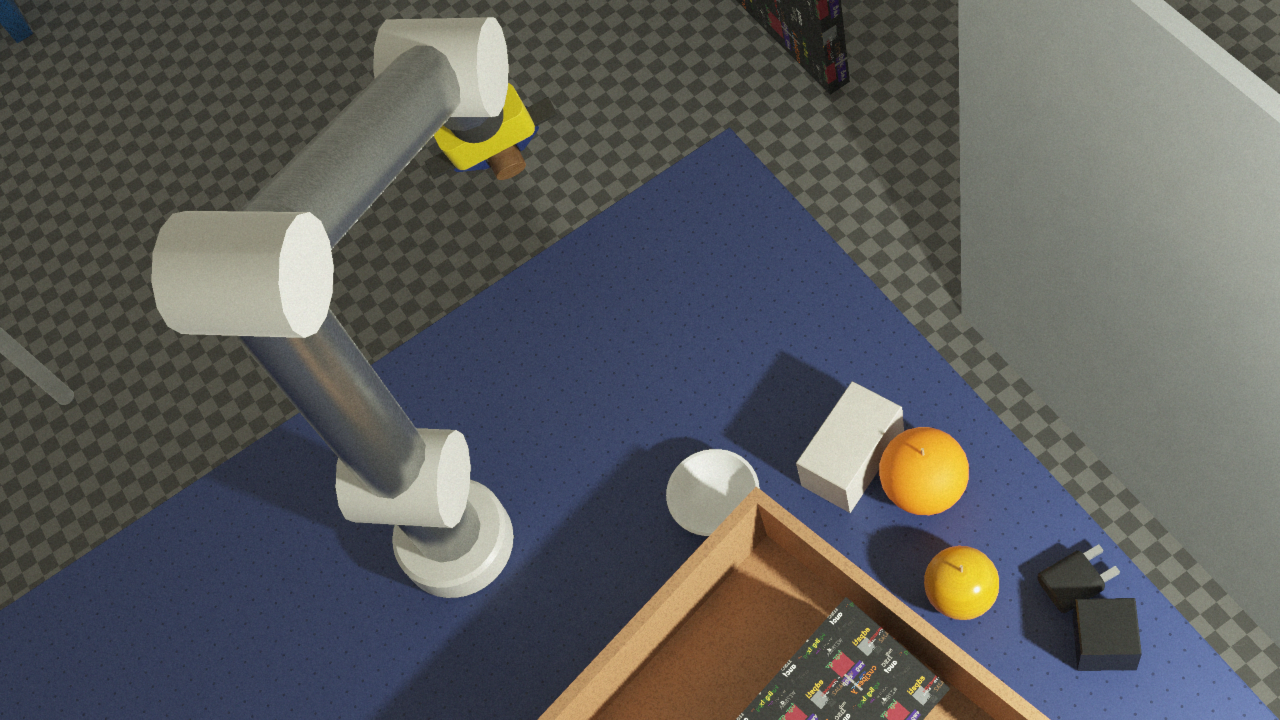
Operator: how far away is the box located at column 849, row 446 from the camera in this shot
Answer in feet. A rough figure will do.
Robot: Approx. 4 ft.
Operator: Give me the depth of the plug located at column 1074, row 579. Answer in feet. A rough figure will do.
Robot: Approx. 4 ft.
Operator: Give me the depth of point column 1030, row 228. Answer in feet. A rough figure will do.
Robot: Approx. 6 ft.
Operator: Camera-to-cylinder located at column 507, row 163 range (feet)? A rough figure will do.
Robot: Approx. 5 ft.
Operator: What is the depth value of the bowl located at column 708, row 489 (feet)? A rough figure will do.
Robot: Approx. 4 ft.
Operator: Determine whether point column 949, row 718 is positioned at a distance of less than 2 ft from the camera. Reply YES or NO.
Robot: NO.
